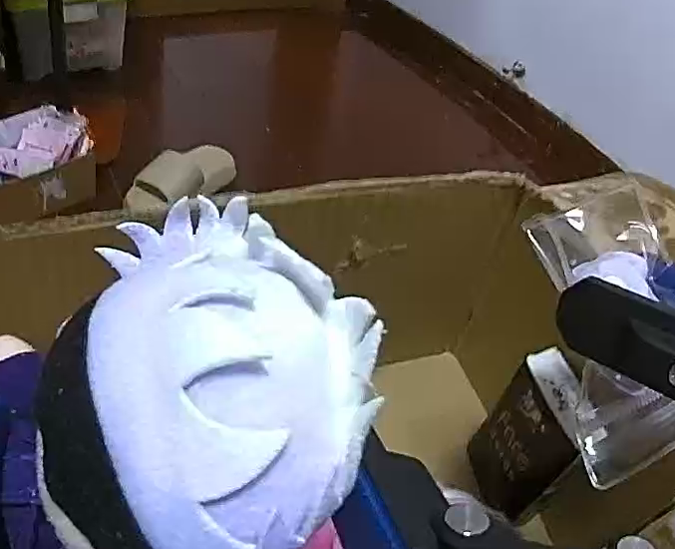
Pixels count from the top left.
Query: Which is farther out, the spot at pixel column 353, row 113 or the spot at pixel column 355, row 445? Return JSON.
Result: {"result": "spot at pixel column 353, row 113"}
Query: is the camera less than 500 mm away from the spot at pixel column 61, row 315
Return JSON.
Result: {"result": true}
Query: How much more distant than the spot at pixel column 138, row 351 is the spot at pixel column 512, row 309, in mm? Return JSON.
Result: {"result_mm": 175}
